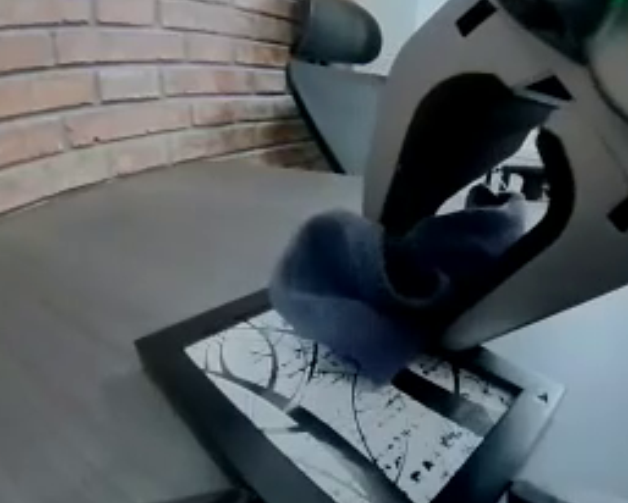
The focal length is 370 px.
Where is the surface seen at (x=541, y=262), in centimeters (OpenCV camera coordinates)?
(7.4, 0.2, 10.7)

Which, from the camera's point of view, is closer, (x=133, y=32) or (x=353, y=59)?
(x=133, y=32)

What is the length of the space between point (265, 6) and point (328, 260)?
0.830 metres

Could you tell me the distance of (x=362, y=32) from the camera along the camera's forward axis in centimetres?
90.1

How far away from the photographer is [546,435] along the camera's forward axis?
0.115m

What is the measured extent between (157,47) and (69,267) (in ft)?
1.527

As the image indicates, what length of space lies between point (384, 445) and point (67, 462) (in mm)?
121

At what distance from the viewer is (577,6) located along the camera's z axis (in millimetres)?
69

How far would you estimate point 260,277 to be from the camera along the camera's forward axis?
0.825 ft

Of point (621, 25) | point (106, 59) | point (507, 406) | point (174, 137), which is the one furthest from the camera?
point (174, 137)

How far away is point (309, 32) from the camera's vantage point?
0.766 meters

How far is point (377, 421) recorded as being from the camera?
125 mm

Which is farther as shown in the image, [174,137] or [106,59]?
[174,137]

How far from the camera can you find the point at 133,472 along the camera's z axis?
0.374 feet

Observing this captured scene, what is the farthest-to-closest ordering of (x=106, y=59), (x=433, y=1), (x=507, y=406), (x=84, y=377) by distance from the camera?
(x=433, y=1) → (x=106, y=59) → (x=84, y=377) → (x=507, y=406)

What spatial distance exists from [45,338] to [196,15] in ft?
2.109

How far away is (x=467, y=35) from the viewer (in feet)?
0.386

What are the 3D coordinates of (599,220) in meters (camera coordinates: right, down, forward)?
(0.086, -0.013, 0.094)

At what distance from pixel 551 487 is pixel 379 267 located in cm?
10.0

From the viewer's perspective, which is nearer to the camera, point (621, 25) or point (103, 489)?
point (621, 25)

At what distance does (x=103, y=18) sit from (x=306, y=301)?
60.4 centimetres

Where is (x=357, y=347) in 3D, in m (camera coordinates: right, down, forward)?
(0.014, 0.032, 0.119)

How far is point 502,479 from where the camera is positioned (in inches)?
3.80
